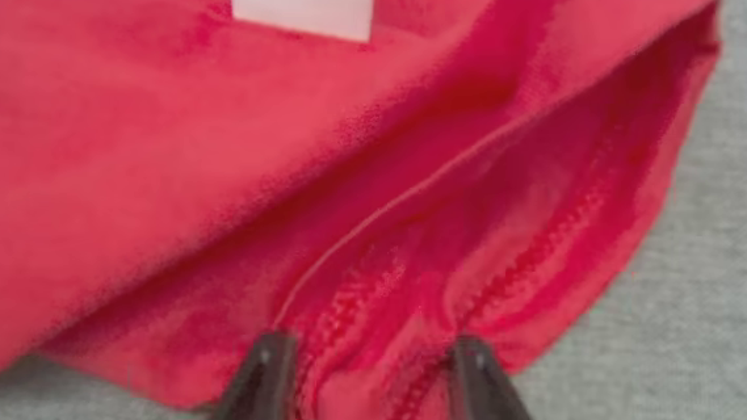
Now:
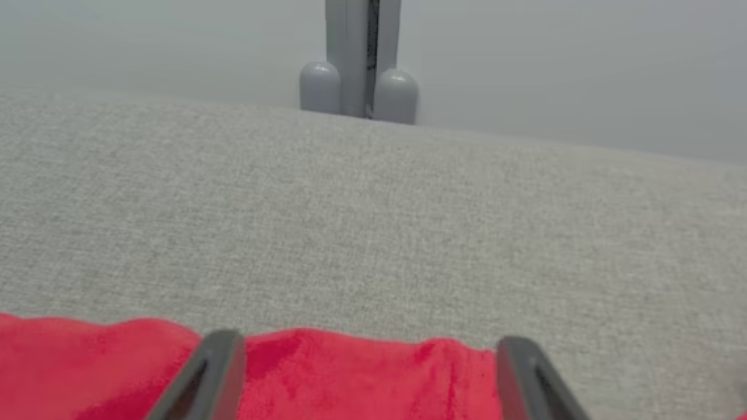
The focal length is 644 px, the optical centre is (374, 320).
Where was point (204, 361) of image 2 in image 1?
on the gripper
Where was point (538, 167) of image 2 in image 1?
out of view
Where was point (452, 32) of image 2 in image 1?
out of view
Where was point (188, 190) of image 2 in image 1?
out of view
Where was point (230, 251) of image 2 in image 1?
out of view
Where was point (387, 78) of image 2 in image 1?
out of view
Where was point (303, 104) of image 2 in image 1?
out of view
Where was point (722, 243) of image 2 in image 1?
out of view
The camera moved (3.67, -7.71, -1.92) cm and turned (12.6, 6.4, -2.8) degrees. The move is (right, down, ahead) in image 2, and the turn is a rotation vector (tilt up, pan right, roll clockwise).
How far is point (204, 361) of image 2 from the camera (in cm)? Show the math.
Same point in image 1: it moves with the camera, so can't triangulate
Depth ≈ 9.7 cm
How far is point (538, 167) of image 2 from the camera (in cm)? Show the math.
Same point in image 1: out of view, so can't triangulate
Depth ≈ 29.1 cm
